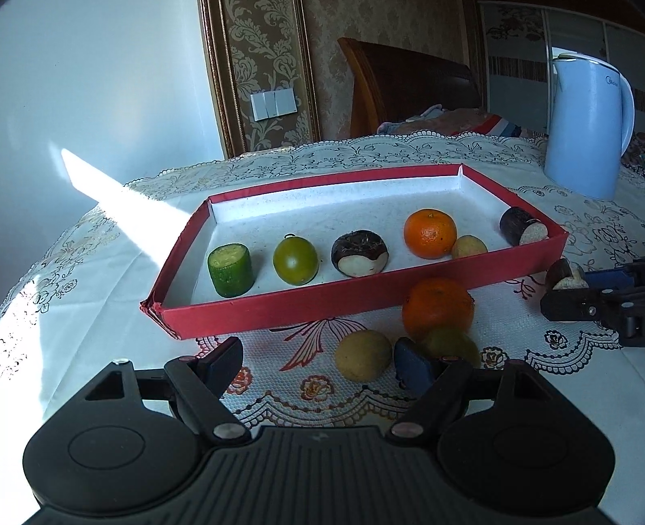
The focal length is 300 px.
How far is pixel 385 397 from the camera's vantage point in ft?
0.47

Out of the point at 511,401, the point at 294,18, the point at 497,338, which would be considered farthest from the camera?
the point at 294,18

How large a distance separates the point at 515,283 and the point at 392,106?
124.7 centimetres

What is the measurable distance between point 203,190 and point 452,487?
1.607 feet

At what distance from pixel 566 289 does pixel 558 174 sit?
1.221 ft

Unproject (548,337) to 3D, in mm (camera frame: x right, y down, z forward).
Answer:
(149, 48, 154)

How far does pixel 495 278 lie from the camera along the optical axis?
0.645ft

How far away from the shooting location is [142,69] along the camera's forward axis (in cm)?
59.3

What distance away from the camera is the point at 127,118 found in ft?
2.06

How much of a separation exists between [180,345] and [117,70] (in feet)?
2.66

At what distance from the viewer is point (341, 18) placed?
998 mm

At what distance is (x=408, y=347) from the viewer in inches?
4.74

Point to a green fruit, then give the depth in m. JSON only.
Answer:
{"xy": [452, 344], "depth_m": 0.128}

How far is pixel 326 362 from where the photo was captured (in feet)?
0.55

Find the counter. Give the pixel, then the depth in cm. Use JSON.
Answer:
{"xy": [100, 259], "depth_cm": 30.7}

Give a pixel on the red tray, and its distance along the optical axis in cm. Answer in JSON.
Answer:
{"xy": [282, 303], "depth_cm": 17.6}

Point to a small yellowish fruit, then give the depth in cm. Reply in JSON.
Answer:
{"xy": [468, 246], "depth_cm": 20.3}

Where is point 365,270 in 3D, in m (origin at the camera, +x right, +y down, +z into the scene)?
(0.030, 0.006, 0.212)

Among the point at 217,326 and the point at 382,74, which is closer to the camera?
the point at 217,326

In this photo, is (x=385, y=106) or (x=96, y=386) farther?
(x=385, y=106)

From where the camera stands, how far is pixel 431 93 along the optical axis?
150.9 cm
